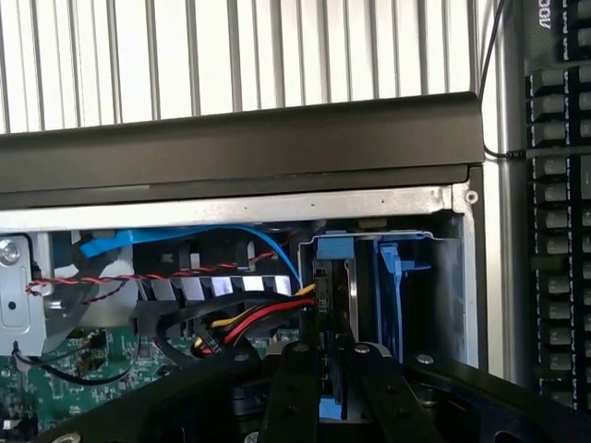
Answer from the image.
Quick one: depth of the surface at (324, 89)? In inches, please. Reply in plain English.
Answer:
Its depth is about 12.6 inches.
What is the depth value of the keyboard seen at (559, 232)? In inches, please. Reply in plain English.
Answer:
The camera is 10.4 inches from the keyboard seen at (559, 232).
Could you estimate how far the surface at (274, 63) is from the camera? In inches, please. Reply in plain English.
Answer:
Looks like 12.8 inches.
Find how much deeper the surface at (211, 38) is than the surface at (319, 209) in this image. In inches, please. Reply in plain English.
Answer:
7.3 inches, approximately.
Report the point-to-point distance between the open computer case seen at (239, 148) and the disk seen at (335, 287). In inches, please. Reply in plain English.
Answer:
Around 3.0 inches, point to point.
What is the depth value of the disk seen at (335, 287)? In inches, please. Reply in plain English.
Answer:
Somewhere near 6.7 inches.
